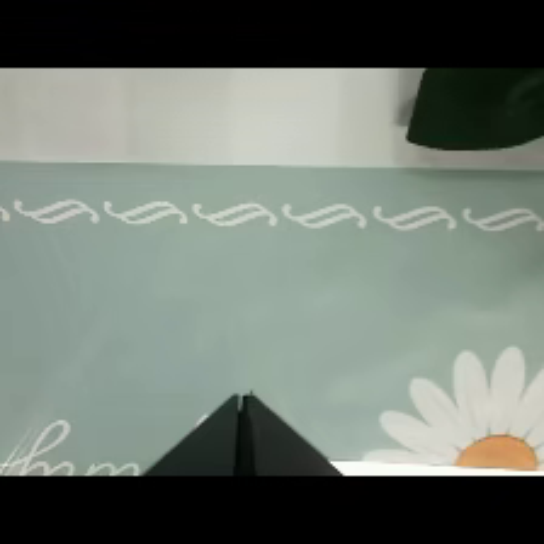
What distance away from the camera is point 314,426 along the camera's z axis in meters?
0.273

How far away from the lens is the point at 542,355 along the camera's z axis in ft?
0.823

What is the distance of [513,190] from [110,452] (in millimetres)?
217

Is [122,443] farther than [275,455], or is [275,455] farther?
[122,443]

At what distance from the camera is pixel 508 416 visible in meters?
0.264

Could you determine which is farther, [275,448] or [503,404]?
[503,404]

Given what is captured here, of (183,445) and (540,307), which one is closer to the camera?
(183,445)

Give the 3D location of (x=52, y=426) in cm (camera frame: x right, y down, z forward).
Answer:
(-8.7, 5.9, 26.4)

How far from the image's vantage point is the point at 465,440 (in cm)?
26.0

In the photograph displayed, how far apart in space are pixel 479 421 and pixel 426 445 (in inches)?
1.11

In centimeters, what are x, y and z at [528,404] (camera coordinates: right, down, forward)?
(13.7, 4.8, 26.2)

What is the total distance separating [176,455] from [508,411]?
0.620 ft

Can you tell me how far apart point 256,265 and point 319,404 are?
0.249 ft

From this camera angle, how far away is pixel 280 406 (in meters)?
0.266

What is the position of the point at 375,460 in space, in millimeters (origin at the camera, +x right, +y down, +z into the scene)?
(69, 78, 276)

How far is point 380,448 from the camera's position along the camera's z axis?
0.277 meters

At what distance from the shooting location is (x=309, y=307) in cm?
25.7

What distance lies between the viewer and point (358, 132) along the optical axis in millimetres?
233

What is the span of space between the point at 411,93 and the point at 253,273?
98mm

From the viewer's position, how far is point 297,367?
0.867 feet
